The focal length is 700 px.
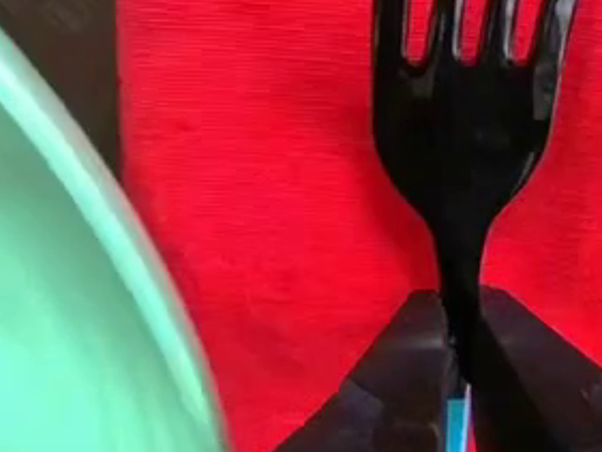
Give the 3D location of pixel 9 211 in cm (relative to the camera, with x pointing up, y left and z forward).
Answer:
(0.3, 4.5, 11.5)

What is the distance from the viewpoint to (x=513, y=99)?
3.55 inches

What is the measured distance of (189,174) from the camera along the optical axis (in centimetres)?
11.0

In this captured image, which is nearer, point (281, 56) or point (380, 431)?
point (380, 431)

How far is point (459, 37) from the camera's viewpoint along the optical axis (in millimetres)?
90

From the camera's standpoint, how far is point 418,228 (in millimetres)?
105

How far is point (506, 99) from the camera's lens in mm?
90

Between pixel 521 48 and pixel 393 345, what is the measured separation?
4.3 centimetres

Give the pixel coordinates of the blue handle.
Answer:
[453,450]

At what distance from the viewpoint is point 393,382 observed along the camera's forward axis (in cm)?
7.2

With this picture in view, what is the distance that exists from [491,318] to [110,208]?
0.199 feet

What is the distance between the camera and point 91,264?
11.5cm

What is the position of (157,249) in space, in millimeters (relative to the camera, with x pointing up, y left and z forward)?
(-4, 23, 116)

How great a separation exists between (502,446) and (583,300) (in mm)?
38

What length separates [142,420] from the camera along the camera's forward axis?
0.12m

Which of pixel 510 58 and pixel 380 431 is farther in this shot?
pixel 510 58
